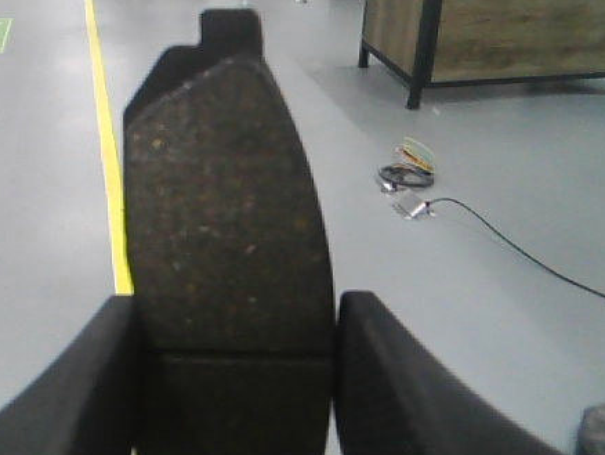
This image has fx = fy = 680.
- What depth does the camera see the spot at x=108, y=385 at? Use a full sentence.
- The range from the camera to the spot at x=108, y=385 is 0.09m.
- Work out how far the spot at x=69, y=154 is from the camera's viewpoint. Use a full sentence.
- The distance from the camera to the spot at x=69, y=154 comes out to 2.45m.
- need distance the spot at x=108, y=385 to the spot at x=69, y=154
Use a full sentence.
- Measured point to point, the spot at x=108, y=385 and the spot at x=69, y=154 are 2.53m apart.
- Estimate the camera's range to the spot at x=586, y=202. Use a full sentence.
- Relative to the camera, the spot at x=586, y=202 sits at a depth of 2.40m.
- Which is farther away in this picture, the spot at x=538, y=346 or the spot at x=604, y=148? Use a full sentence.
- For the spot at x=538, y=346 versus the spot at x=604, y=148, the deeper object is the spot at x=604, y=148.
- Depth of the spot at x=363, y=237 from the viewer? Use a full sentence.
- The spot at x=363, y=237 is at a depth of 2.10m.
